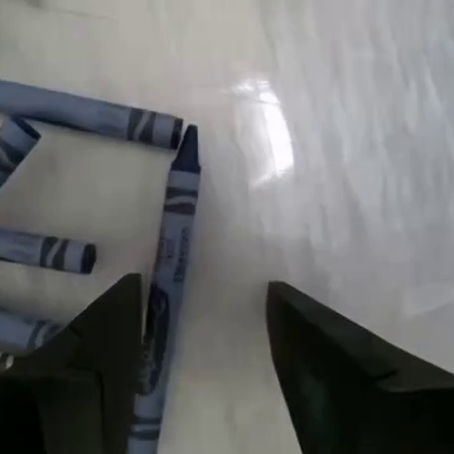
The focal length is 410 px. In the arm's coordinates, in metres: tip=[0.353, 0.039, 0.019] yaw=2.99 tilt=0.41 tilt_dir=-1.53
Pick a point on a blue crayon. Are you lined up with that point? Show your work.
Blue crayon: at (165, 294)
Spot straight below the gripper: (210, 297)
Gap right in the image ≈ -0.011 m
Gap up in the image ≈ 0.001 m
Image right, in the arm's axes = (cos(yaw), sin(yaw)) = (cos(2.99), sin(2.99)) = (-0.989, 0.151)
Image up, in the arm's axes = (-sin(yaw), cos(yaw)) = (-0.151, -0.989)
Move = gap right × image right + gap up × image up = -0.011 × (-0.989, 0.151) + 0.001 × (-0.151, -0.989) = (0.011, -0.003) m
New position = tip + move = (0.353, 0.039) + (0.011, -0.003) = (0.364, 0.036) m
Length of the move = √(0.011² + (-0.003)²) = 0.011 m
Lined up (within 0.02 m)? 0.011 < 0.02, so yes
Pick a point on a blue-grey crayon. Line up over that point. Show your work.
Blue-grey crayon: at (90, 115)
Spot straight below the gripper: (210, 297)
Gap right in the image ≈ -0.030 m
Gap up in the image ≈ 0.047 m
Image right, in the arm's axes = (cos(yaw), sin(yaw)) = (cos(2.99), sin(2.99)) = (-0.989, 0.151)
Image up, in the arm's axes = (-sin(yaw), cos(yaw)) = (-0.151, -0.989)
Move = gap right × image right + gap up × image up = -0.030 × (-0.989, 0.151) + 0.047 × (-0.151, -0.989) = (0.023, -0.051) m
New position = tip + move = (0.353, 0.039) + (0.023, -0.051) = (0.376, -0.012) m
Length of the move = √(0.023² + (-0.051)²) = 0.056 m
Already lined up (within 0.02 m)? 0.056 ≥ 0.02, so no
